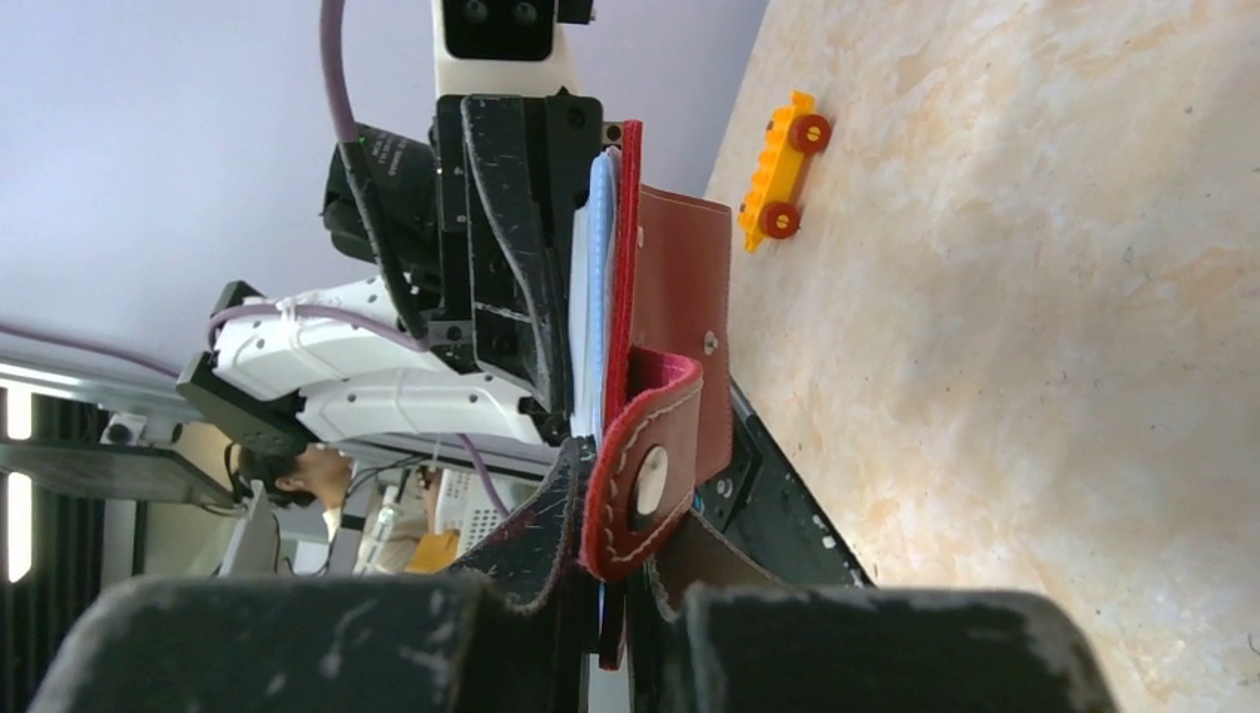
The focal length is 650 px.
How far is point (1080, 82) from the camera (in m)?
0.257
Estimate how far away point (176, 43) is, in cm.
63.7
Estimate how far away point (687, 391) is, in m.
0.100
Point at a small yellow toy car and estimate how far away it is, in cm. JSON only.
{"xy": [798, 129], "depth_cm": 45.7}
